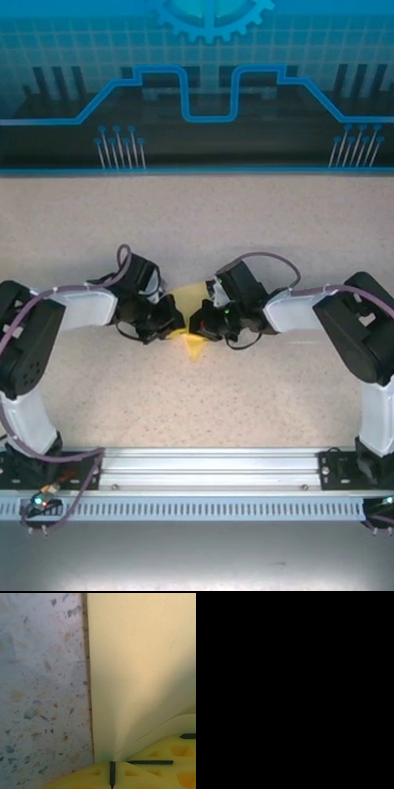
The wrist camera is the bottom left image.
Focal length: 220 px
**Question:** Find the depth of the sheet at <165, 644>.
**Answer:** It's 3.3 in away.

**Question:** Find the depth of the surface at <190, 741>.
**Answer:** It's 4.3 in away.

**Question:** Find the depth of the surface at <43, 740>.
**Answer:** It's 2.7 in away.

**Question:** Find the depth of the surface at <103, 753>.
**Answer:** It's 3.5 in away.

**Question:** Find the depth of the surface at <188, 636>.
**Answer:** It's 3.5 in away.

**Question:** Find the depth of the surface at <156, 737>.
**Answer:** It's 4.3 in away.

